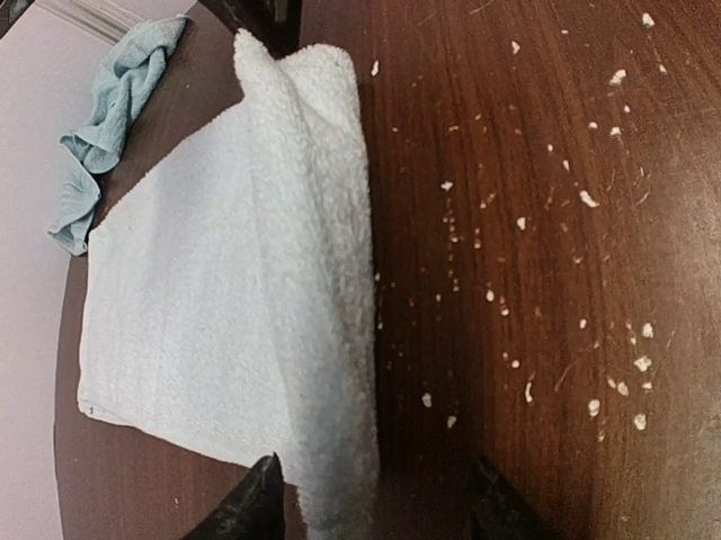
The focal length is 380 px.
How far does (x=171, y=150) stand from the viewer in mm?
268

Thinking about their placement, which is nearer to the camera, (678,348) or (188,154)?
(678,348)

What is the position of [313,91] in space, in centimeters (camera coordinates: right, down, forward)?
(-2.1, -7.1, 12.8)

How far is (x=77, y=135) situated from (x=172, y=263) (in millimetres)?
360

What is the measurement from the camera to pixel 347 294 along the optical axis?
107mm

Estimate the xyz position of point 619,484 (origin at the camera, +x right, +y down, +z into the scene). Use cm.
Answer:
(6.4, 5.2, 7.3)

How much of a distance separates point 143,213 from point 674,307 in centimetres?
29.1

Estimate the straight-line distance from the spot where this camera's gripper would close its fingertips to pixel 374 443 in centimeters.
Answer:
1.1

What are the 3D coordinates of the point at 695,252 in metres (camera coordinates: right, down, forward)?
(0.085, -0.008, 0.074)

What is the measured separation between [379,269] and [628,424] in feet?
0.299

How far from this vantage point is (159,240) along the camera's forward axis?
8.17 inches

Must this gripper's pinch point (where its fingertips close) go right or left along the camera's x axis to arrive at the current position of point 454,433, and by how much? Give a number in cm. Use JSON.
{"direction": "right", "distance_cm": 2.3}

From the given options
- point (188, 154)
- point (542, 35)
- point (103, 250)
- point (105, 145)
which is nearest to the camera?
point (542, 35)

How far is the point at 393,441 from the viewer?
4.39 inches

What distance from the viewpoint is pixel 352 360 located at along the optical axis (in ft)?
0.330

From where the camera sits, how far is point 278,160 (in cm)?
10.9

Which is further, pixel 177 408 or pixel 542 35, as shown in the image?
pixel 177 408

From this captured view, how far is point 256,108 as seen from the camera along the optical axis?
0.376 ft

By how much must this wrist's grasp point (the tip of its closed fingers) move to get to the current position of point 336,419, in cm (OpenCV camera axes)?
(-1.0, -1.7, 0.2)

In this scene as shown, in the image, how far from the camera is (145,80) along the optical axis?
0.355 metres

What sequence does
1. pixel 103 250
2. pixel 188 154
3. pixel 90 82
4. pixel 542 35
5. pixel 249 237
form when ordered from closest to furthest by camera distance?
pixel 542 35, pixel 249 237, pixel 188 154, pixel 103 250, pixel 90 82

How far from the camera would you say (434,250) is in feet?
0.390

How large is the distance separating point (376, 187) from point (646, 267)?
0.095 meters

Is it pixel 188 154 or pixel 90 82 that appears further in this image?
pixel 90 82

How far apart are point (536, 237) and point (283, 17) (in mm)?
128

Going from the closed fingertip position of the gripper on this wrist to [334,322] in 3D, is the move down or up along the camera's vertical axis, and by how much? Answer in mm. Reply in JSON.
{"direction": "up", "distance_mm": 42}

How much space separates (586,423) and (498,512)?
3.6cm
